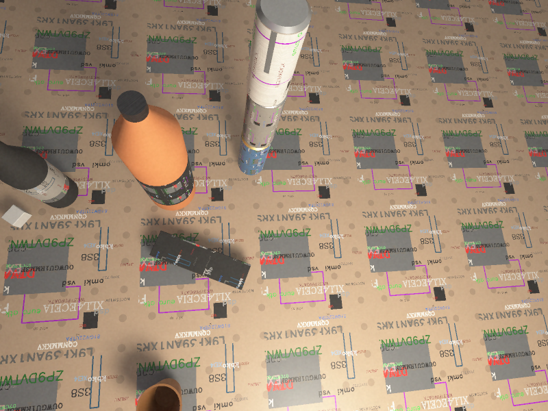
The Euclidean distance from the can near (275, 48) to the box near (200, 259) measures 39.1 centimeters.
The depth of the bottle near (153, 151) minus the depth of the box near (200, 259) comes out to -18.6 centimeters.
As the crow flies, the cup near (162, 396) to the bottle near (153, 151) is 41.9 centimeters.
